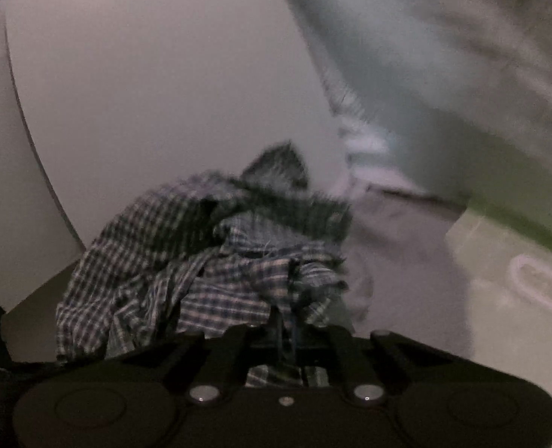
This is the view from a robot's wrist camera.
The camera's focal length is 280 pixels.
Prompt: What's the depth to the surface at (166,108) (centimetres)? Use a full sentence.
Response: From the lens, the surface at (166,108) is about 27.5 centimetres away.

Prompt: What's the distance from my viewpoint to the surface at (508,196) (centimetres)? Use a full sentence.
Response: The camera is separated from the surface at (508,196) by 25.9 centimetres.

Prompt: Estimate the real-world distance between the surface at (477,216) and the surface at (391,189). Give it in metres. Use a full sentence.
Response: The surface at (477,216) and the surface at (391,189) sit about 0.123 metres from each other.

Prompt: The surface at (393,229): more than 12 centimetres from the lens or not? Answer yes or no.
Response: yes

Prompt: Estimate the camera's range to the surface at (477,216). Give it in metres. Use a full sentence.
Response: The estimated depth of the surface at (477,216) from the camera is 0.285 metres.

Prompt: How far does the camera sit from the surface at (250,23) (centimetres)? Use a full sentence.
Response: From the viewpoint of this photo, the surface at (250,23) is 28.7 centimetres away.

